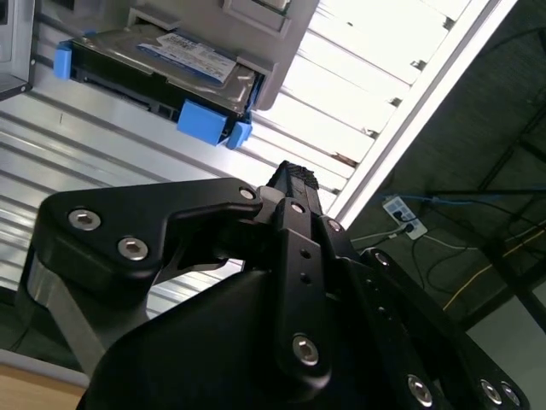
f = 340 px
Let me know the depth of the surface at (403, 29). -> I'd estimate 313 mm.
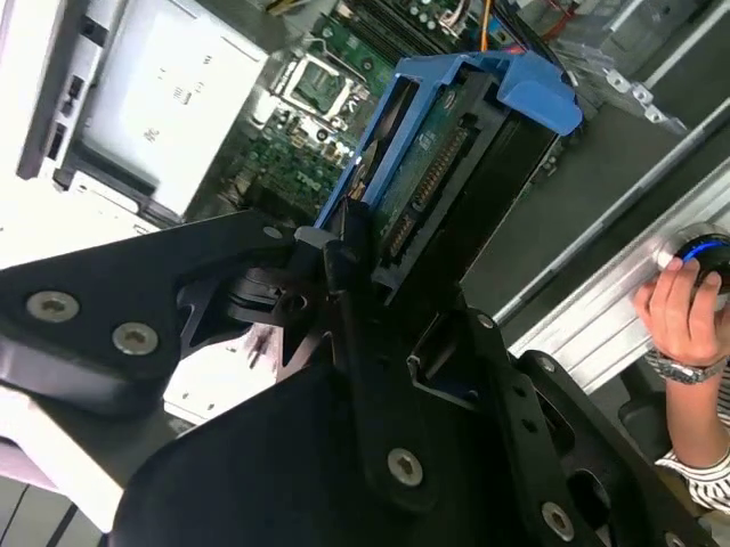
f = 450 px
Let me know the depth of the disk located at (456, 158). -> I'd estimate 113 mm.
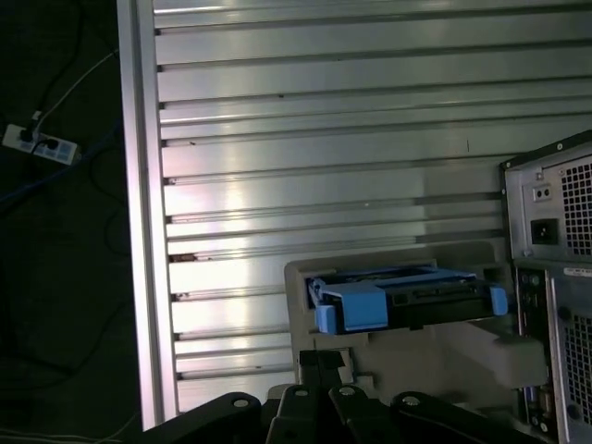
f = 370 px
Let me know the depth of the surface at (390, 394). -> I'd estimate 366 mm.
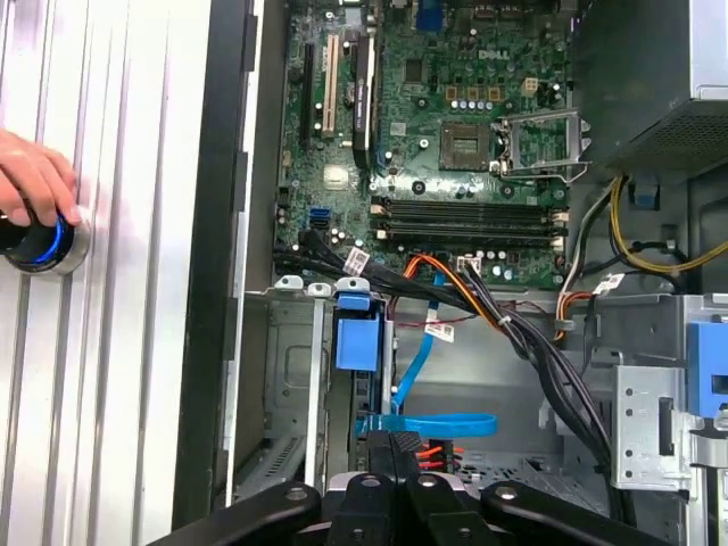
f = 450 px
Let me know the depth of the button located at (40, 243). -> I'd estimate 373 mm.
